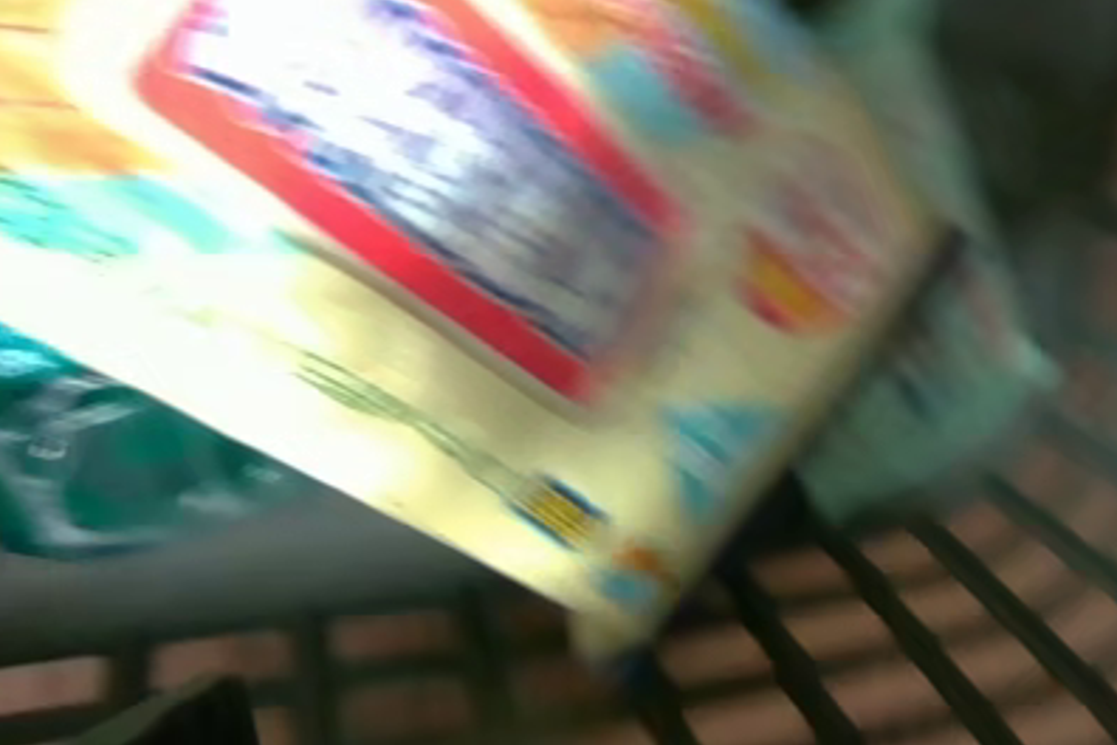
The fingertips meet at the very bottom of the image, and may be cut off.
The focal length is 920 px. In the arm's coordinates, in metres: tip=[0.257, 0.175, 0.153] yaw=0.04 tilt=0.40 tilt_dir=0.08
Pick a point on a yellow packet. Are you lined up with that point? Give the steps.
Yellow packet: at (430, 207)
Where the gripper would land: (518, 439)
Gap right in the image ≈ -0.010 m
Gap up in the image ≈ 0.039 m
Image right, in the arm's axes = (cos(yaw), sin(yaw)) = (cos(0.04), sin(0.04)) = (0.999, 0.040)
Image up, in the arm's axes = (-sin(yaw), cos(yaw)) = (-0.040, 0.999)
Move = gap right × image right + gap up × image up = -0.010 × (0.999, 0.040) + 0.039 × (-0.040, 0.999) = (-0.012, 0.039) m
Target = tip + move = (0.257, 0.175) + (-0.012, 0.039) = (0.245, 0.214) m
Distance to move = √((-0.012)² + 0.039²) = 0.041 m
Lined up (within 0.02 m)? 0.041 ≥ 0.02, so no
